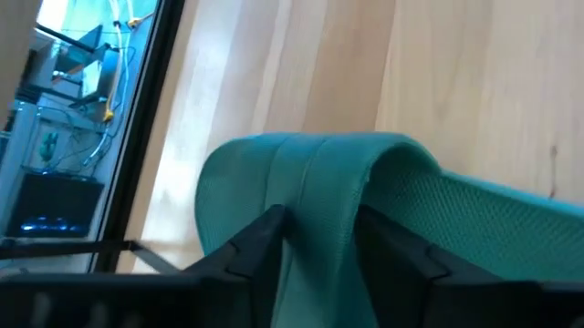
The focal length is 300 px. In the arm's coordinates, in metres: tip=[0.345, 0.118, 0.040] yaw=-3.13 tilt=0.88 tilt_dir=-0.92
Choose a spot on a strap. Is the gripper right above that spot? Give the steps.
Strap: at (310, 182)
Spot straight below the gripper: (322, 217)
Gap right in the picture ~ 0.004 m
Gap up in the picture ~ 0.010 m
Picture right, in the arm's axes = (cos(yaw), sin(yaw)) = (cos(-3.13), sin(-3.13)) = (-1.000, -0.012)
Picture up, in the arm's axes = (-sin(yaw), cos(yaw)) = (0.012, -1.000)
Move = gap right * picture right + gap up * picture up = 0.004 * (-1.000, -0.012) + 0.010 * (0.012, -1.000) = (-0.004, -0.010) m
Goal = tip + move = (0.345, 0.118) + (-0.004, -0.010) = (0.341, 0.108) m
Distance to move = sqrt((-0.004)**2 + (-0.010)**2) = 0.011 m
Lined up (within 0.02 m)? 0.011 < 0.02, so yes
